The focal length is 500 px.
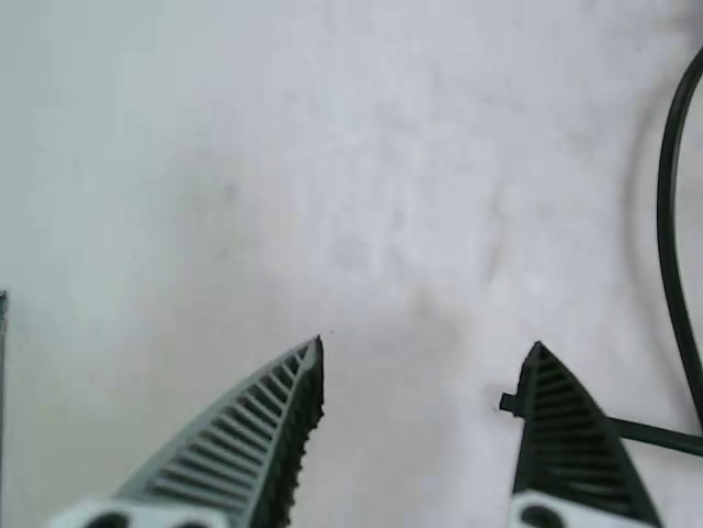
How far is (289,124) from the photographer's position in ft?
0.53

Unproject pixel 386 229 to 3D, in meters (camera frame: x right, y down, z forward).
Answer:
(0.014, -0.008, 0.150)

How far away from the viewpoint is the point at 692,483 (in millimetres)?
123

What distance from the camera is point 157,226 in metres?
0.17

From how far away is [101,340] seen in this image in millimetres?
166

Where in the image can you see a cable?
(672,231)

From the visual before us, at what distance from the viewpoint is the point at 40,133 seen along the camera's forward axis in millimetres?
184

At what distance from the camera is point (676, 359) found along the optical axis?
12.8cm

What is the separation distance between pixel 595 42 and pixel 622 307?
7.5 cm

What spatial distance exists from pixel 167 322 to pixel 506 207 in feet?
0.36

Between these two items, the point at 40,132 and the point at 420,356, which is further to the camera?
the point at 40,132

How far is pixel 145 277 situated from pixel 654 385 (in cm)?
15.2

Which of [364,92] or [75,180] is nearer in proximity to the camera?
[364,92]

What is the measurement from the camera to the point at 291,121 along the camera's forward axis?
0.531 feet

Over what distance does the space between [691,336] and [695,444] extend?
0.085ft

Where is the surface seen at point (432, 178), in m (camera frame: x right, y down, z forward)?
(0.027, -0.023, 0.149)

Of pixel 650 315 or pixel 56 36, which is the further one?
pixel 56 36

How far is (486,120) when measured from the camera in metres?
0.15
